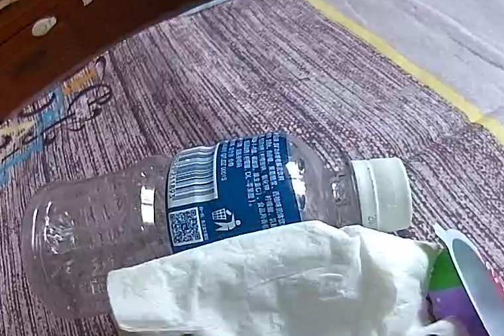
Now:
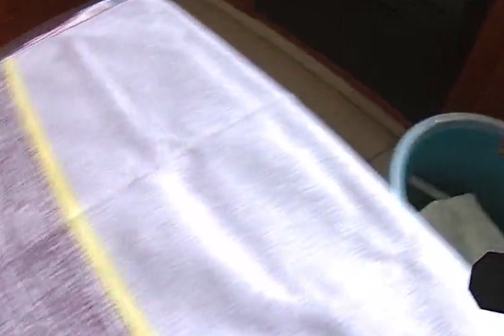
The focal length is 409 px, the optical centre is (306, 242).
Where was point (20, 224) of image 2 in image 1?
[417, 118]
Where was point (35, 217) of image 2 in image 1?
[431, 113]
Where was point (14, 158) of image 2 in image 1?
[360, 61]
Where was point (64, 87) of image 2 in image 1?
[386, 9]
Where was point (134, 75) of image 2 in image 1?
[460, 9]
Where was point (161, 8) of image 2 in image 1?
out of view
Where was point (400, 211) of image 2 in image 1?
out of view
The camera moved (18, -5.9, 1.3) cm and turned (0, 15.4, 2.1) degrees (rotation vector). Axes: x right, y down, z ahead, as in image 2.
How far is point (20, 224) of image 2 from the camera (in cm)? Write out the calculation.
Match in image 1: (417, 118)
Lens distortion: too large to triangulate
Estimated depth ≈ 21.5 cm
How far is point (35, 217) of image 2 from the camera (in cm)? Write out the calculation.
Match in image 1: (431, 113)
Lens distortion: too large to triangulate
Estimated depth ≈ 22.0 cm
